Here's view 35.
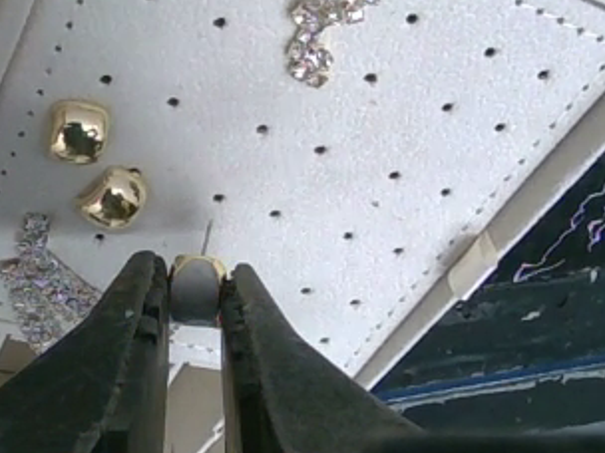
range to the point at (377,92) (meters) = 0.15
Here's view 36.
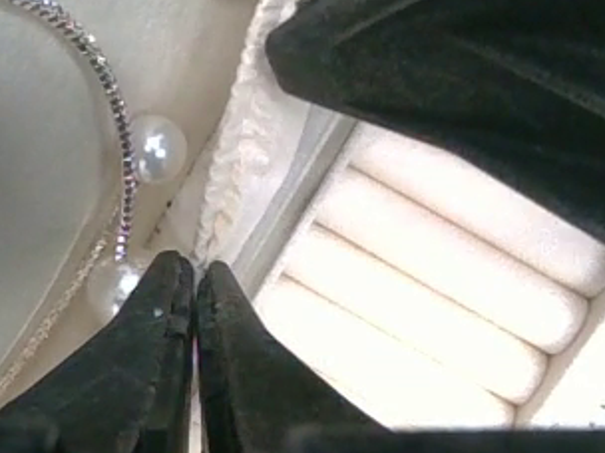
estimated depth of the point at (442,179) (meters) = 0.18
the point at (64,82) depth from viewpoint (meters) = 0.10
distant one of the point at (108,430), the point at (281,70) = point at (281,70)
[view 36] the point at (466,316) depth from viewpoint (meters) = 0.19
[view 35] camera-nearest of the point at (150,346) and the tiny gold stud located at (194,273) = point at (150,346)
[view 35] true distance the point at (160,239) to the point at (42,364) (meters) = 0.07
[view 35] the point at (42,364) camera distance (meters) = 0.09
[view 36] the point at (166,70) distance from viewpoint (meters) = 0.12
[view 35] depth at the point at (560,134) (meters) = 0.16
